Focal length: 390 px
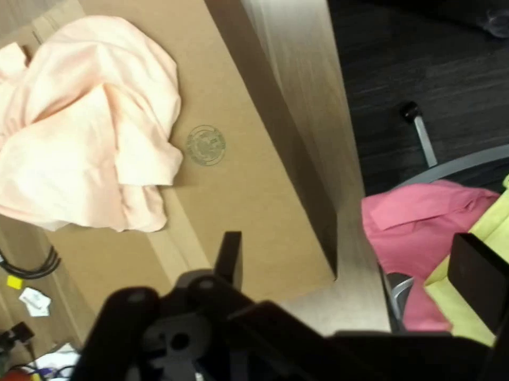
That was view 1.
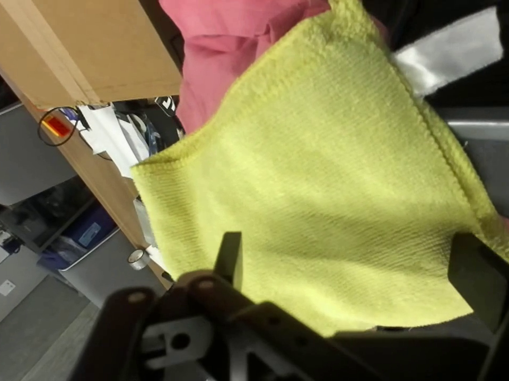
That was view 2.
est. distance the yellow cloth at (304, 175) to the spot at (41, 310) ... 422 cm
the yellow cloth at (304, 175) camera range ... 16 cm
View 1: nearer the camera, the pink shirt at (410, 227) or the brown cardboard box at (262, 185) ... the pink shirt
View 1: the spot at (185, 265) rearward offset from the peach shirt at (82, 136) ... 9 cm
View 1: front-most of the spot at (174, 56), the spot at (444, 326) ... the spot at (444, 326)
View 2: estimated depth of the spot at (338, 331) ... 20 cm
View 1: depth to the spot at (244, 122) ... 47 cm
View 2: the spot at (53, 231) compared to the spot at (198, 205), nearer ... the spot at (198, 205)
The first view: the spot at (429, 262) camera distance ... 38 cm
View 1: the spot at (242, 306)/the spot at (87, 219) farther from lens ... the spot at (87, 219)
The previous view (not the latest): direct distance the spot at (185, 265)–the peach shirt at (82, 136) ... 21 cm
